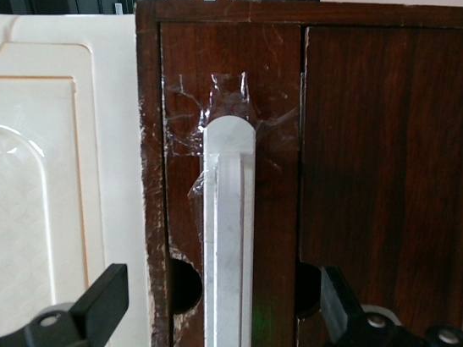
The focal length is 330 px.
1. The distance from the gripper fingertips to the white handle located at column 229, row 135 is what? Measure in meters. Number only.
0.065
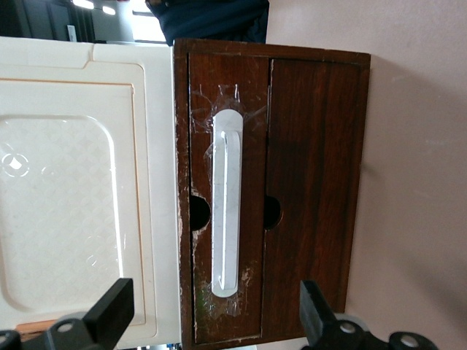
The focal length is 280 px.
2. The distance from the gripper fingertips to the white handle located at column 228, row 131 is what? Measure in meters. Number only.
0.148
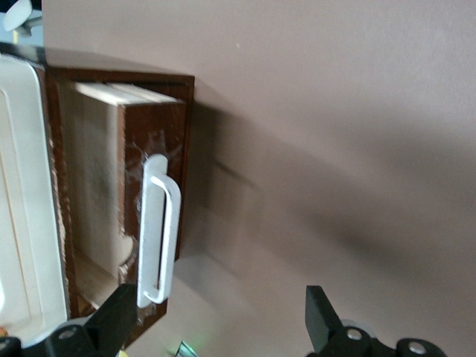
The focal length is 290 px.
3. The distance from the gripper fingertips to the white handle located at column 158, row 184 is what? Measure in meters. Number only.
0.168
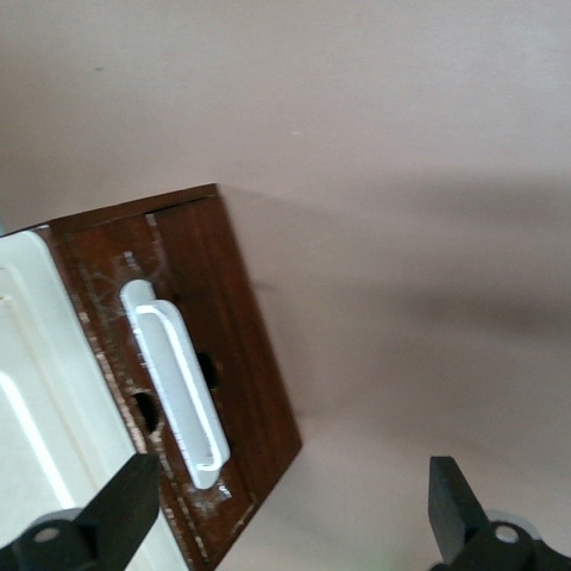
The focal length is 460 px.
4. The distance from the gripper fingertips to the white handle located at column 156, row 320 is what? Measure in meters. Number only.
0.271
